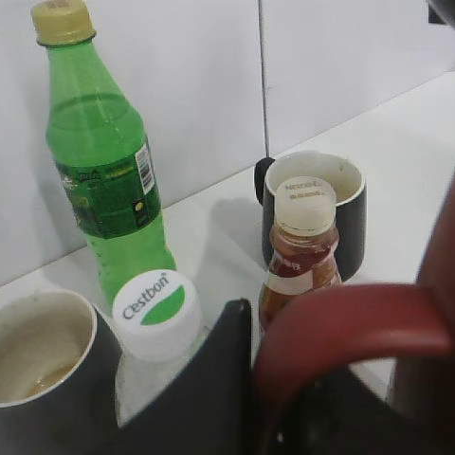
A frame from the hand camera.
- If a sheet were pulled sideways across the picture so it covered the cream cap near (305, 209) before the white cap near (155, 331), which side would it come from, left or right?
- right
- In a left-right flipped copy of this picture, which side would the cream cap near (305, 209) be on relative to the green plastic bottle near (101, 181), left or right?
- left
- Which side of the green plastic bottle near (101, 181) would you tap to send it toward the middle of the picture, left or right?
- left
